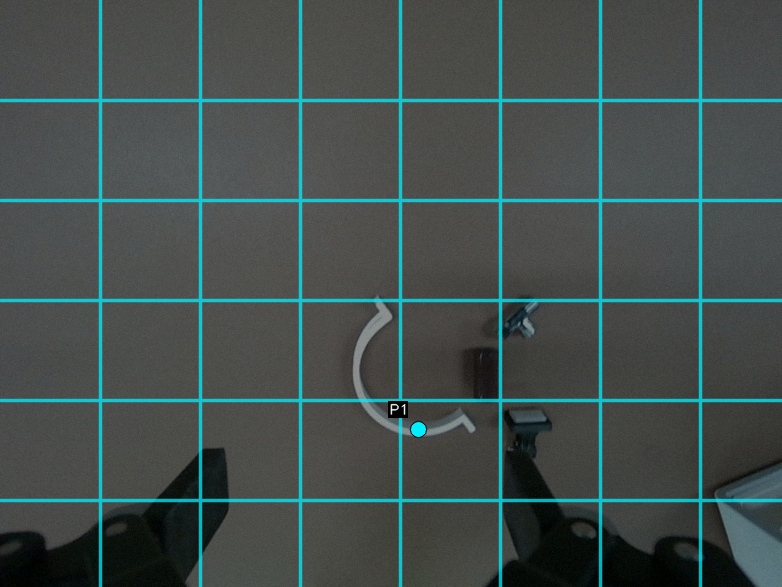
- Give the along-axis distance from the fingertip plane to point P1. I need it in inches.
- 15.6 inches.
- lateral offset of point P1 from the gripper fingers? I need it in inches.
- 1.5 inches to the right.
